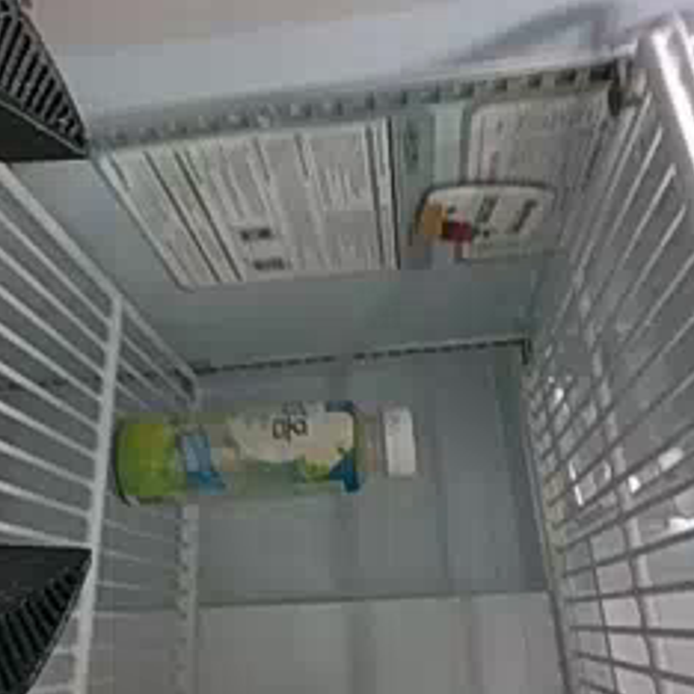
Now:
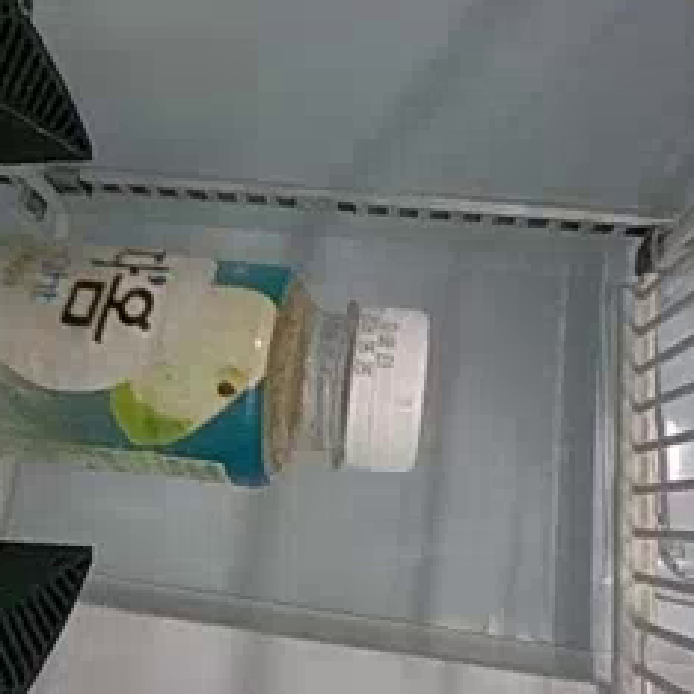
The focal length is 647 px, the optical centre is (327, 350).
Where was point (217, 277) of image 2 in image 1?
[327, 409]
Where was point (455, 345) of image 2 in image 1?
[435, 420]
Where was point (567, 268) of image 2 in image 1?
[490, 367]
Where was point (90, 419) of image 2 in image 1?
[289, 472]
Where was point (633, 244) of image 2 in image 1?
[518, 350]
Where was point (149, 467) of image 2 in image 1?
[311, 490]
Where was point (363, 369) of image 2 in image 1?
[389, 434]
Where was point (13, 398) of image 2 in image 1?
[259, 470]
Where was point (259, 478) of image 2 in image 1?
[357, 487]
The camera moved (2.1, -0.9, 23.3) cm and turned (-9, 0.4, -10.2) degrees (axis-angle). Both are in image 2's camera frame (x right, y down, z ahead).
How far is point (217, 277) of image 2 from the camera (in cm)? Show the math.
In image 1: (327, 409)
Lens distortion: small
Without the rotation = (327, 409) rotated by (9, -0.4, 10.2) degrees = (321, 306)
Shift in x = 321 − 217 = 104 px
Pixels from centre = 321 − 327 = -6 px
Depth = (focal length × move right − pixels from centre × move ahead) ÷ shift = (647 × 2.1 − (-6) × 23.3) ÷ 104 = (1358.7 − (-139.8)) ÷ 104 = 1498.5 ÷ 104 = 14.4 cm
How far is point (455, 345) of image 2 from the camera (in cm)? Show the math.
In image 1: (435, 420)
Lens distortion: small
Without the rotation = (435, 420) rotated by (9, -0.4, 10.2) degrees = (425, 336)
Shift in x = 425 − 455 = -30 px
Pixels from centre = 425 − 327 = 98 px
Depth = (focal length × move right − pixels from centre × move ahead) ÷ shift = (647 × 2.1 − 98 × 23.3) ÷ (-30) = (1358.7 − 2283.4) ÷ (-30) = -924.7 ÷ (-30) = 30.8 cm
